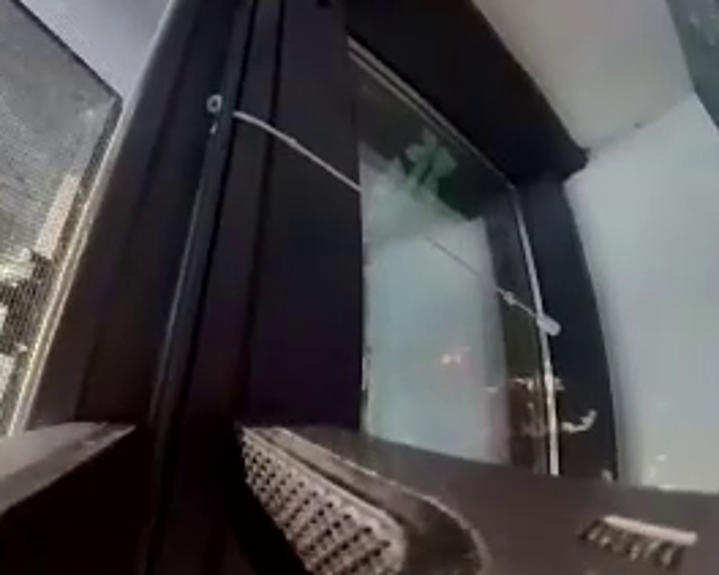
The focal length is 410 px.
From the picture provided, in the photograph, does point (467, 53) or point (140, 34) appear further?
point (467, 53)

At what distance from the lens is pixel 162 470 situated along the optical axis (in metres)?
0.097

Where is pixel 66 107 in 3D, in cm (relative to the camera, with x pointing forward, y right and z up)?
(42.9, -39.0, 24.6)

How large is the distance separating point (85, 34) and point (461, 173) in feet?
2.187

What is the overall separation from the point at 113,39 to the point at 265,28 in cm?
45.8

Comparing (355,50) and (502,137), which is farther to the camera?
(502,137)

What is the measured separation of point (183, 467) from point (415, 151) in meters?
0.677

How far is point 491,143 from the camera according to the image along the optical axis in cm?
70.7

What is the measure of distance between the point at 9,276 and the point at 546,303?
2.597 ft

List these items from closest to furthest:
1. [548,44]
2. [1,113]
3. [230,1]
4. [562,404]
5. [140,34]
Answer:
[230,1] < [1,113] < [140,34] < [548,44] < [562,404]

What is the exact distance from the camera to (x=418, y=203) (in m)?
0.813

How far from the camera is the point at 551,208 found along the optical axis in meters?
0.769

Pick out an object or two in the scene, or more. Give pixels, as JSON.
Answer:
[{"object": "rail", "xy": [243, 309]}]

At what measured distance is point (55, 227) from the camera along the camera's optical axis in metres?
0.393

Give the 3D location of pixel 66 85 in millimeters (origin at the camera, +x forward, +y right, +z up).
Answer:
(426, -393, 281)

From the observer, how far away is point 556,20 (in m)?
0.499

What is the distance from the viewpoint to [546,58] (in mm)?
557

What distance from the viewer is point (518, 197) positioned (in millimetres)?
814
